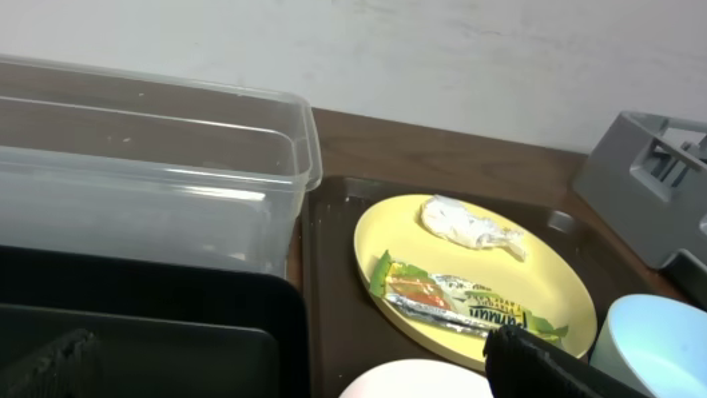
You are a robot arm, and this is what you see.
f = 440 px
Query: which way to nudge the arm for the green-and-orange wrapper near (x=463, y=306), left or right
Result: Right.
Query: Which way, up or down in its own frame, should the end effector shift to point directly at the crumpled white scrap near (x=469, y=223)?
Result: Down.
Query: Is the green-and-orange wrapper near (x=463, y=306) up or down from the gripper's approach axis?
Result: Down.
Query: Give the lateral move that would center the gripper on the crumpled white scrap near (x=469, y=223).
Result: 157 millimetres right.
